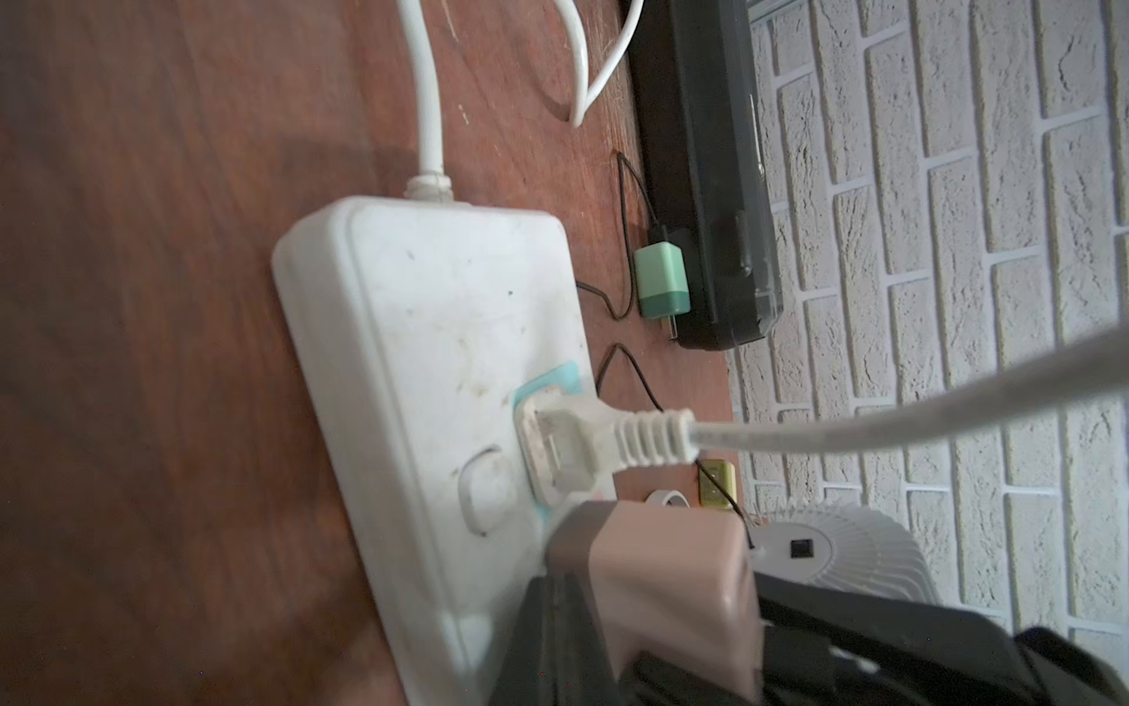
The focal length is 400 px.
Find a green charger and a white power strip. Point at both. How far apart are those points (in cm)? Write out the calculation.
Green charger: pixel (660, 268), depth ~ 26.2 cm
White power strip: pixel (429, 295), depth ~ 8.2 cm
Gap in the image plane ~ 10.5 cm
Depth gap = 26.2 - 8.2 = 18.0 cm
Total distance = sqrt(gap in the image plane**2 + depth gap**2) = sqrt(10.5**2 + 18.0**2) = 20.8 cm
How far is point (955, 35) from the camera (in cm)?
43.9
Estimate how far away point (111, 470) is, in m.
0.062
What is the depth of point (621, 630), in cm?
9.5
